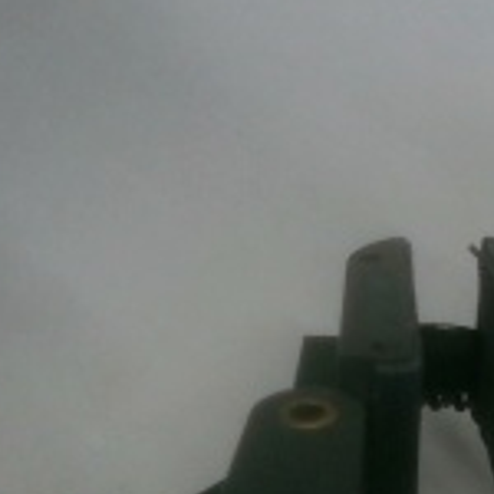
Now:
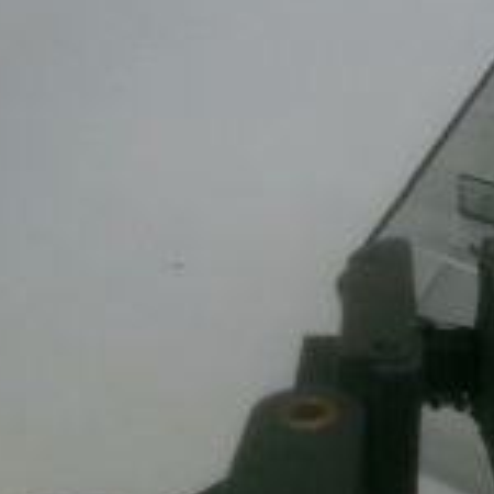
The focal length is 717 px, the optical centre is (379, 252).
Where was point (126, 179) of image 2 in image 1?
out of view
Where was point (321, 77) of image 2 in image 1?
out of view
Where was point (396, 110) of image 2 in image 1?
out of view
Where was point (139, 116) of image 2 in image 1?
out of view
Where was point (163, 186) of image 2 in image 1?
out of view
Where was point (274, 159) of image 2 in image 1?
out of view
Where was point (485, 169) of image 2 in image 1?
out of view
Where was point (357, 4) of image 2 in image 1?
out of view
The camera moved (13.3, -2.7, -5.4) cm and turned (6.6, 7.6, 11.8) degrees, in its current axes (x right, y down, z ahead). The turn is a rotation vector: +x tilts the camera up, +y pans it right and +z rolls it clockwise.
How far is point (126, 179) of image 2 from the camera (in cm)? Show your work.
Same point in image 1: out of view, so can't triangulate
Depth by eye: about 25.1 cm
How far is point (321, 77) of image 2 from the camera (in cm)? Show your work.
Same point in image 1: out of view, so can't triangulate
Depth by eye: about 27.9 cm
